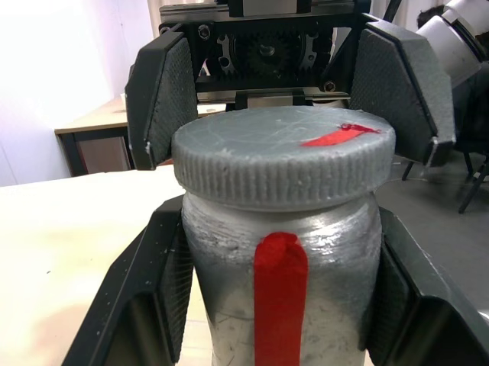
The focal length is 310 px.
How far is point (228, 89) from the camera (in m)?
0.129
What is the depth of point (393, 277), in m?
0.062
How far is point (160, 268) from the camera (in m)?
0.064
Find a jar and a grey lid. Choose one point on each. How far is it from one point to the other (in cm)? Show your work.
Jar: pixel (293, 171), depth ≈ 5.3 cm
Grey lid: pixel (245, 159), depth ≈ 5.4 cm
Gap across the image ≈ 0.8 cm
Depth gap = 5.4 - 5.3 = 0.1 cm
Total distance = √(gap across the image² + depth gap²) = √(0.8² + 0.1²) = 0.8 cm
